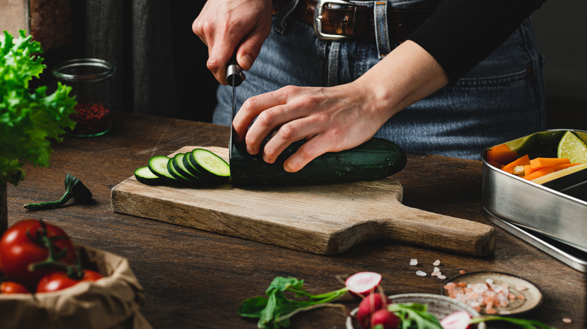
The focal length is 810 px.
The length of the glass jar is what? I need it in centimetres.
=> 10.3 cm
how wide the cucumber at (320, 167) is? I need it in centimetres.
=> 5.2 cm
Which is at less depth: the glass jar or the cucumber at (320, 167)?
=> the cucumber
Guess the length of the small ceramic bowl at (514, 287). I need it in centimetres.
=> 8.8 cm
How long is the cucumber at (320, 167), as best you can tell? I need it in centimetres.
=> 20.2 cm
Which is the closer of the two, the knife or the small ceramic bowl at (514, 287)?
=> the small ceramic bowl
